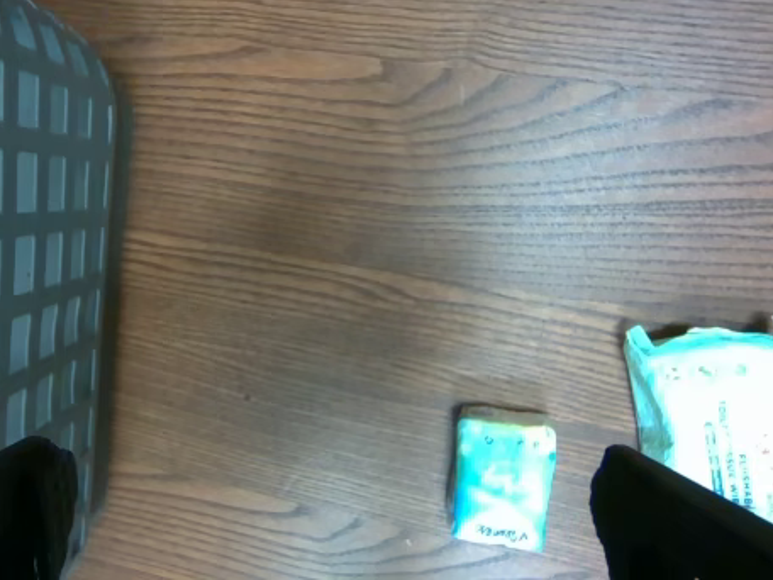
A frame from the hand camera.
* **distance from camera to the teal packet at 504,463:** 305 mm.
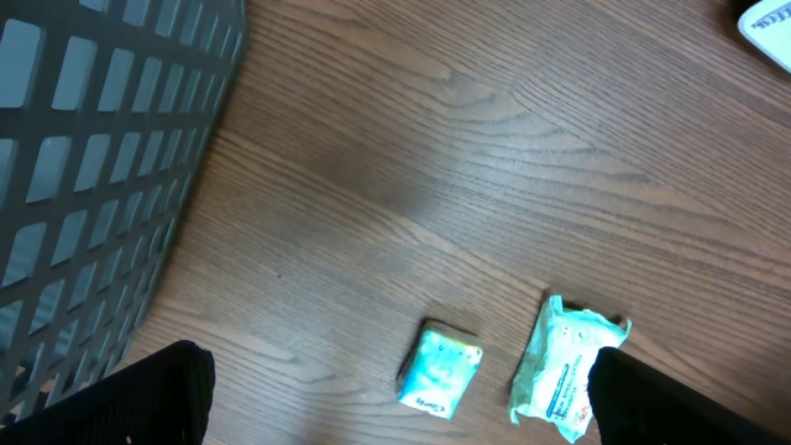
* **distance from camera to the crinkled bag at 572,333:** 335 mm.
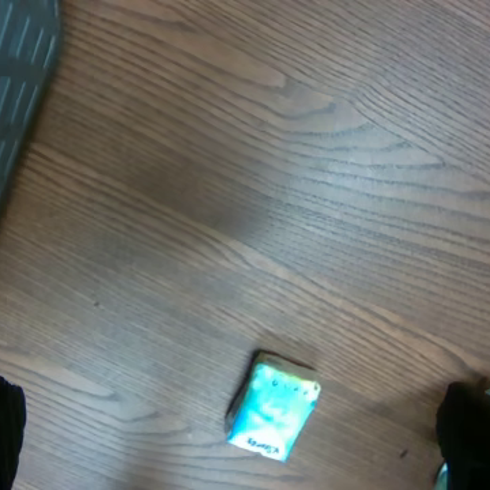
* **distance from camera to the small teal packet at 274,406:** 338 mm.
